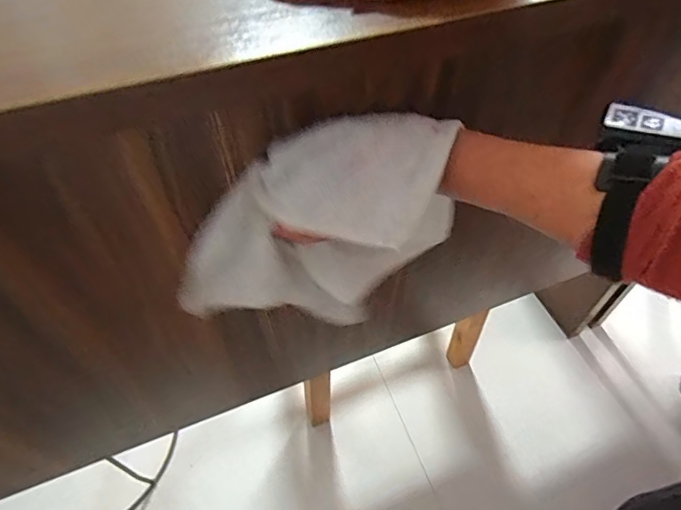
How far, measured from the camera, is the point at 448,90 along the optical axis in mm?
374

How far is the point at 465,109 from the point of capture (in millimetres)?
392

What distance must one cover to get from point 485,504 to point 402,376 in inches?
10.82

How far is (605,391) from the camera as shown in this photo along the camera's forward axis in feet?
3.308

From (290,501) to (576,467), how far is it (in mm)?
540

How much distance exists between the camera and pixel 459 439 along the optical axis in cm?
96.0

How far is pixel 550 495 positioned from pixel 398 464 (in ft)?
0.937

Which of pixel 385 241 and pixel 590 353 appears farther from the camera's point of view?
pixel 590 353

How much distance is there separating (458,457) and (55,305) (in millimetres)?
784

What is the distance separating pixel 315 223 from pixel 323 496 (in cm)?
72.4

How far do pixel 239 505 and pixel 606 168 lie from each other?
2.709ft

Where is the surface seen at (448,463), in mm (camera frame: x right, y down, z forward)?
(208, 400, 939)

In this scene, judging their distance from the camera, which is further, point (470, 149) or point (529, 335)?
point (529, 335)

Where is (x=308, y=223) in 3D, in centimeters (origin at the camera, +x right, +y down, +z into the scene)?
(-2.2, -2.2, 34.3)

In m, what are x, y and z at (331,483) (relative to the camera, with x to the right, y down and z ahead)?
(-0.016, 0.421, 0.911)

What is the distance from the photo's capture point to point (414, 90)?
1.171 feet

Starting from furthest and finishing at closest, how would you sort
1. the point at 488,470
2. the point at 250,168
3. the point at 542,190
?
the point at 488,470 > the point at 250,168 > the point at 542,190

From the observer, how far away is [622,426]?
37.88 inches

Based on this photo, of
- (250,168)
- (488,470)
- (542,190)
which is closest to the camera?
(542,190)

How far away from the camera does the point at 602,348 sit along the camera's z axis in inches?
41.48

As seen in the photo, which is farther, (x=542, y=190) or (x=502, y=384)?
(x=502, y=384)

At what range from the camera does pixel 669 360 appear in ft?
3.305

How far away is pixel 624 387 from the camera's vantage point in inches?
39.59
